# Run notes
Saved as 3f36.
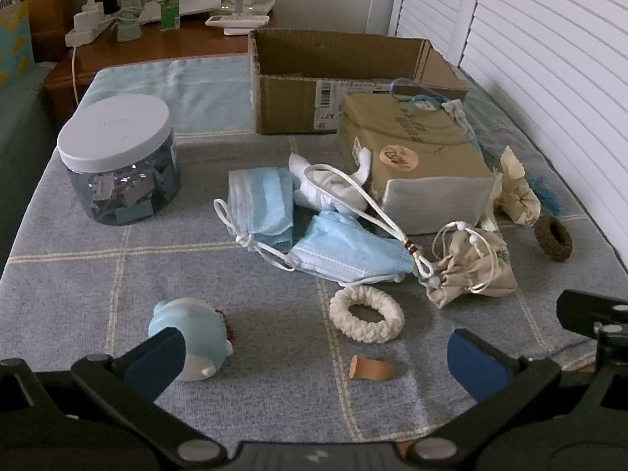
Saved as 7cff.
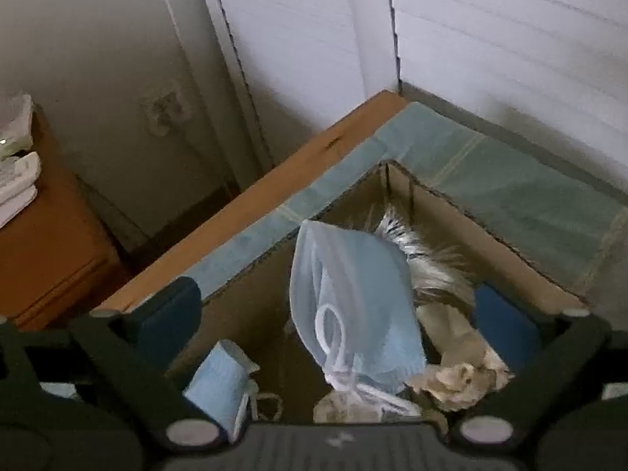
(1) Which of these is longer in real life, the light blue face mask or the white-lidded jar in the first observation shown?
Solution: The white-lidded jar
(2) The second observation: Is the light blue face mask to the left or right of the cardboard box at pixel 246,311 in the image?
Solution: Right
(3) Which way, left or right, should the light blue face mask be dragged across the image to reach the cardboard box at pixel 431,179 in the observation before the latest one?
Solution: Right
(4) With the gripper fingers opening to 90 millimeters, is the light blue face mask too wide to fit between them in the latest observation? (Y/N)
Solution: N
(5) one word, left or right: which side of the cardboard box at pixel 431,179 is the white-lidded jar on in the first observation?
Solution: Left
